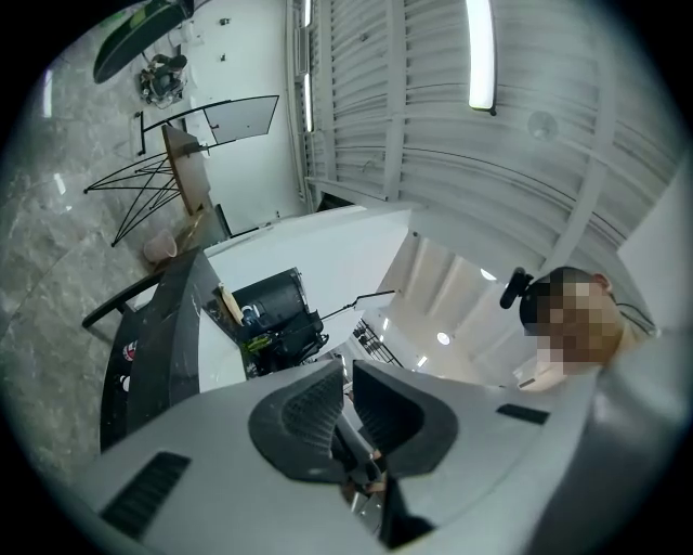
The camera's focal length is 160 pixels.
Query: From this vantage point, how far off is point column 470, row 223? Measure in feet. Tell me briefly.
Result: Somewhere near 4.6 feet.
Query: What's the range from the camera to point column 429, row 293? Measure in feet. Tell me briefly.
Result: Estimated at 21.8 feet.
Query: In the actual world, point column 262, row 145 is how far from point column 244, row 337? Measure in feet. Tell me briefly.
Result: That's roughly 15.3 feet.
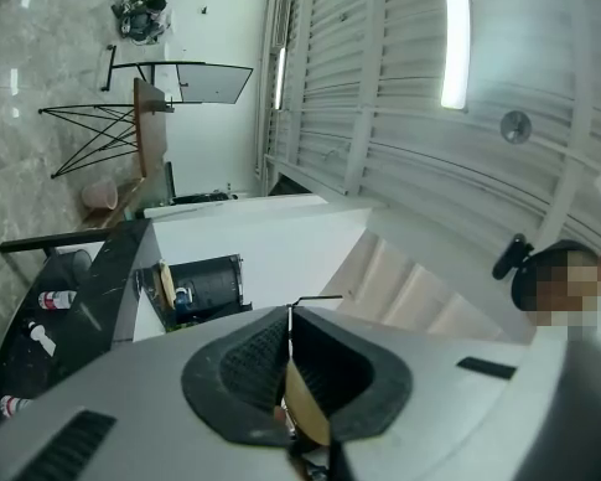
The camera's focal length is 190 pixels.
Query: From this vantage point, how far off is point column 260, row 101? Measure in feet. Tell me briefly.
Result: Somewhere near 12.3 feet.
Query: What's the range from the camera to point column 255, row 144? Measure in feet. Tell me briefly.
Result: Estimated at 14.6 feet.
Query: In the actual world, point column 410, row 321 is how far from point column 167, row 172? Measure in feet. Tell me briefly.
Result: That's roughly 27.9 feet.
